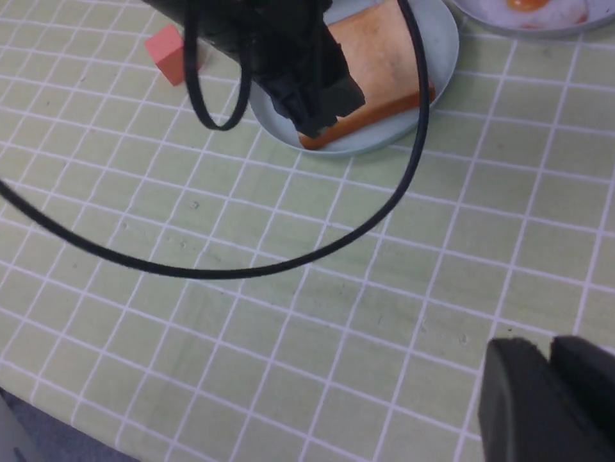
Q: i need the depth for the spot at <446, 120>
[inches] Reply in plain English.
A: The camera sees the spot at <446, 120> at a depth of 18.7 inches.
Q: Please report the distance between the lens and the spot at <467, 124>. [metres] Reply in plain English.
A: The camera is separated from the spot at <467, 124> by 0.466 metres.
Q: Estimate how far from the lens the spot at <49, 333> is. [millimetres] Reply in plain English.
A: The spot at <49, 333> is at a depth of 509 millimetres.
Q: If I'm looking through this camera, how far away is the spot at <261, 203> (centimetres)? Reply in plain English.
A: The estimated depth of the spot at <261, 203> from the camera is 49.7 centimetres.
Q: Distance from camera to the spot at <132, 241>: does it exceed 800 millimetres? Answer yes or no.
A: no
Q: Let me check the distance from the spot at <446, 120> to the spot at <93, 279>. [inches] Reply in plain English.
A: Measured in 3D, the distance from the spot at <446, 120> to the spot at <93, 279> is 13.2 inches.
